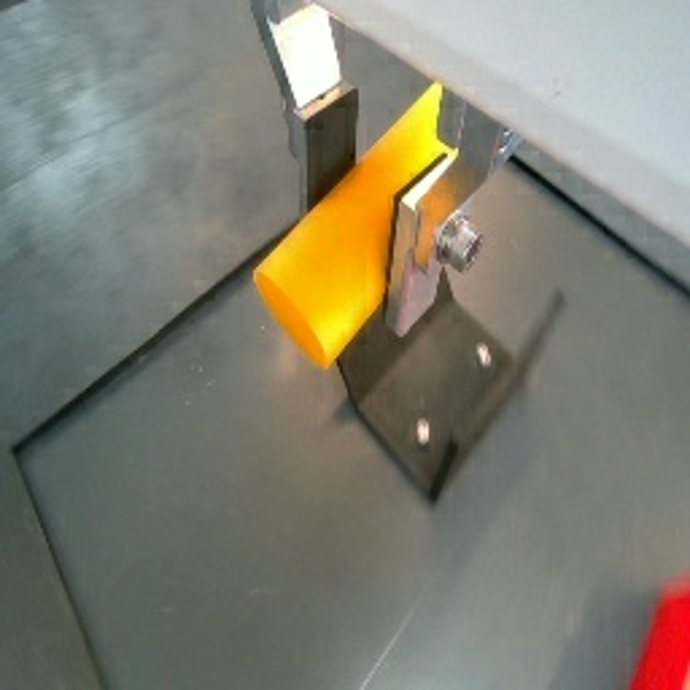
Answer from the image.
Measured in 3D, the distance from the spot at pixel (165,424) to the spot at pixel (36,583) is 10.6 cm.
Measured in 3D, the distance from the spot at pixel (486,489) to the spot at pixel (316,618) is 13.6 cm.
Measured in 3D, the distance from the spot at pixel (656,252) to the spot at pixel (373,416) is 29.9 cm.
Measured from the camera, the spot at pixel (165,424) is 32.0 cm away.
